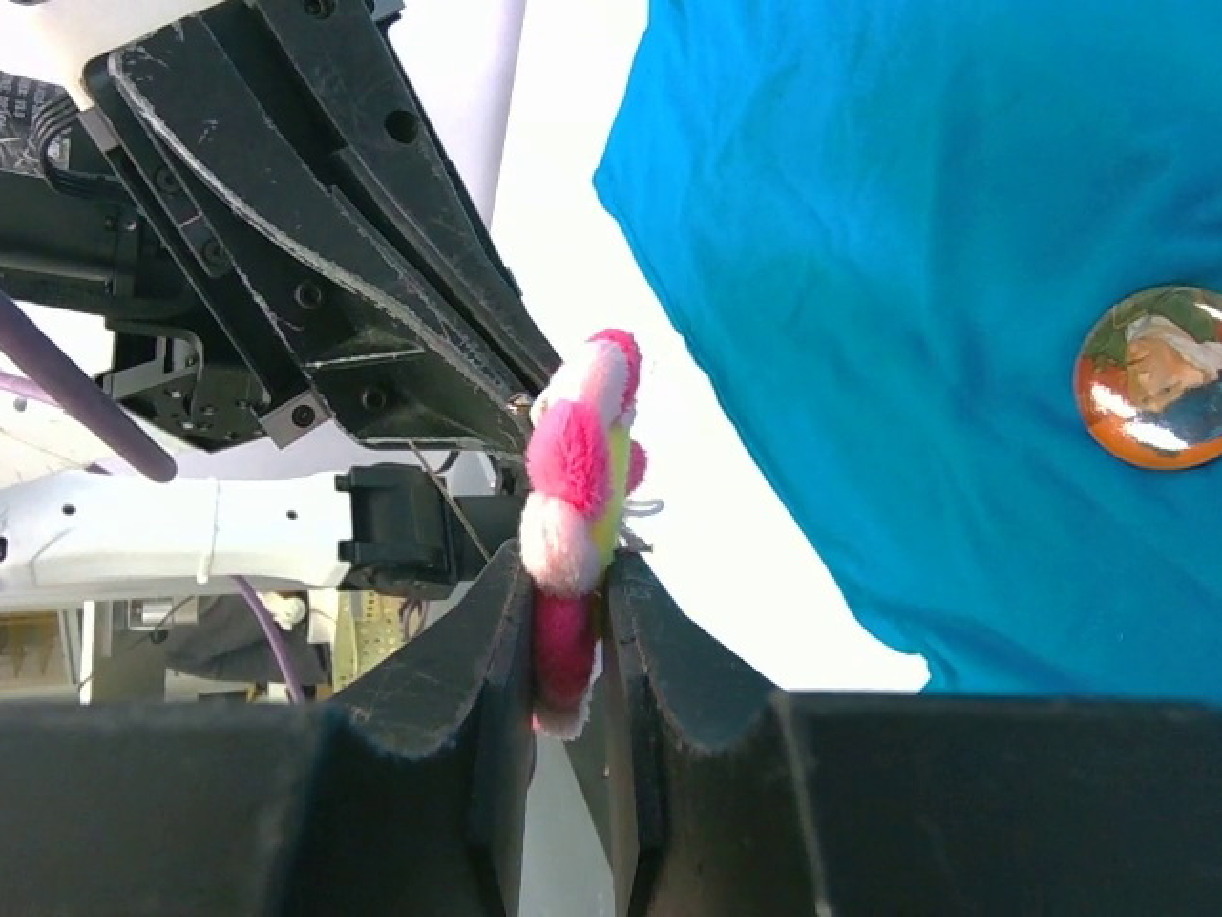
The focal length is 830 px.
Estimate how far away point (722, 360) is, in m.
0.386
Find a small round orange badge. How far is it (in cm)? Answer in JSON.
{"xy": [1173, 367], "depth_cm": 19.2}
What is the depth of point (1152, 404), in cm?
19.7
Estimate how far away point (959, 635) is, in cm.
25.1
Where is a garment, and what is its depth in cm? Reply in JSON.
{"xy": [909, 172], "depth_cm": 27.6}
